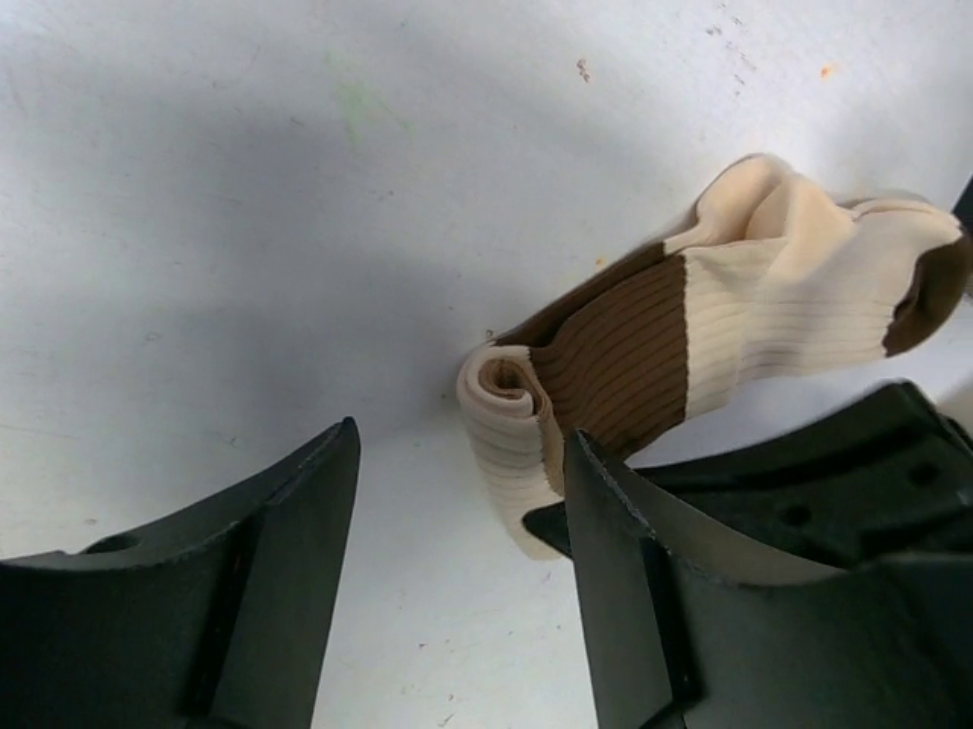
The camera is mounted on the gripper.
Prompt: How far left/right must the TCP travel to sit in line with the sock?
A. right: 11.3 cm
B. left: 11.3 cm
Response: A.

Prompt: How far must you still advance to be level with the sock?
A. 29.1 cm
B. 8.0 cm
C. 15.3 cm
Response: B.

